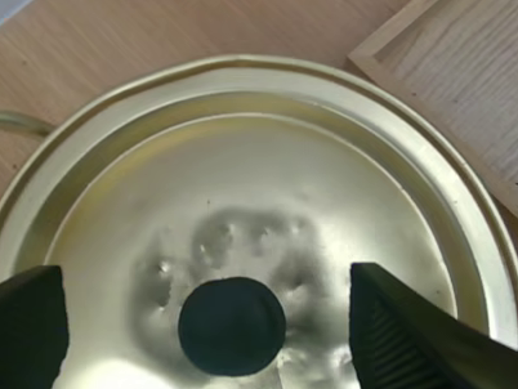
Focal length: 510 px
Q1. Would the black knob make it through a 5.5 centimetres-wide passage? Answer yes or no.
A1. Yes

